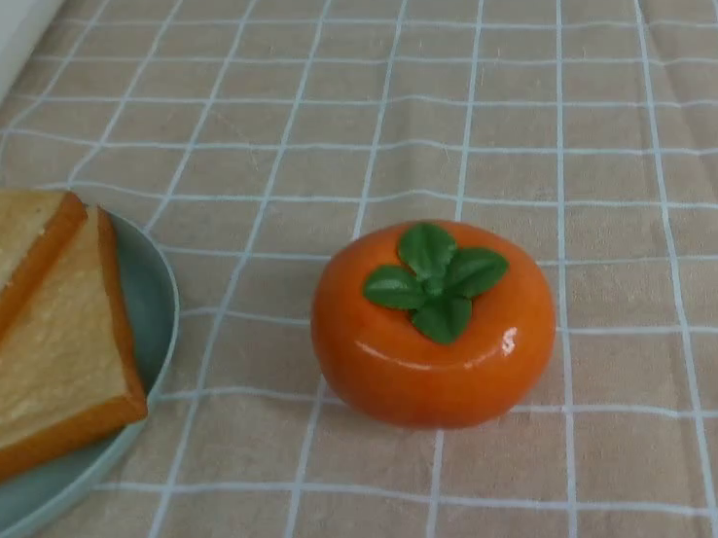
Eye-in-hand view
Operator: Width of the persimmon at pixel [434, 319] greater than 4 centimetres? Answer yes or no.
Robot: yes
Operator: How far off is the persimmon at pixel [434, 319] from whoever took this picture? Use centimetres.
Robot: about 30.2 centimetres
